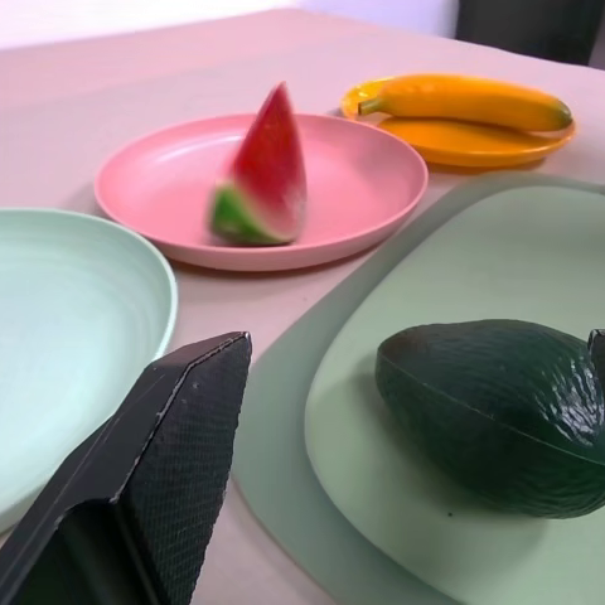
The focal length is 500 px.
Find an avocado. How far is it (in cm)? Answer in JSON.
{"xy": [504, 415], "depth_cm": 12.3}
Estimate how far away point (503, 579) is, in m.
0.136
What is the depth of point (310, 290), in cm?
24.1
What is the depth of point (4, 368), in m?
0.193
